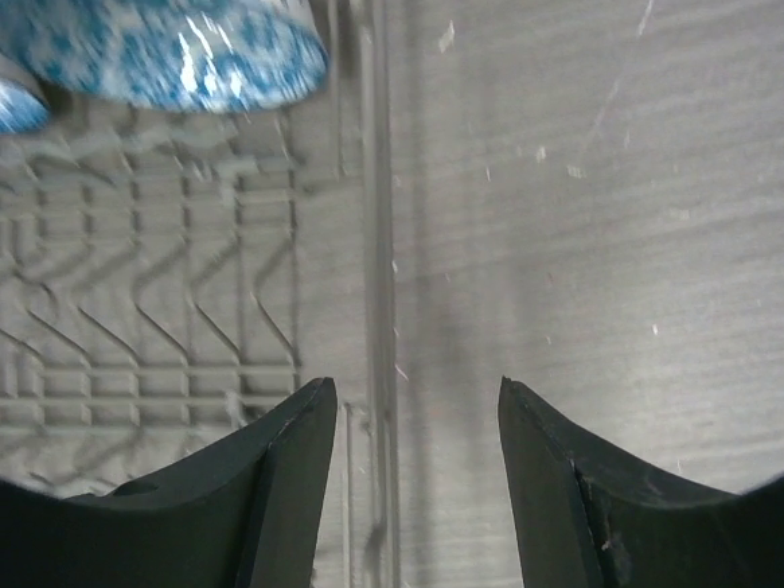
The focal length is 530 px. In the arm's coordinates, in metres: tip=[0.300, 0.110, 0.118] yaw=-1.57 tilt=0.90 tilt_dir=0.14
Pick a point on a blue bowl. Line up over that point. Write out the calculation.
Blue bowl: pixel (168, 54)
Going straight down, the gripper lands at: (456, 370)
Error right in the picture ≈ -0.130 m
Error up in the picture ≈ 0.147 m
Picture right, in the arm's axes = (cos(yaw), sin(yaw)) = (cos(-1.57), sin(-1.57)) = (0.001, -1.000)
Picture up, in the arm's axes = (-sin(yaw), cos(yaw)) = (1.000, 0.001)
Move = error right * picture right + error up * picture up = -0.130 * (0.001, -1.000) + 0.147 * (1.000, 0.001) = (0.147, 0.130) m
New position = tip + move = (0.300, 0.110) + (0.147, 0.130) = (0.447, 0.240) m
Distance to move = sqrt(0.147^2 + 0.130^2) = 0.196 m
Already lined up (within 0.02 m)? 0.196 >= 0.02, so no
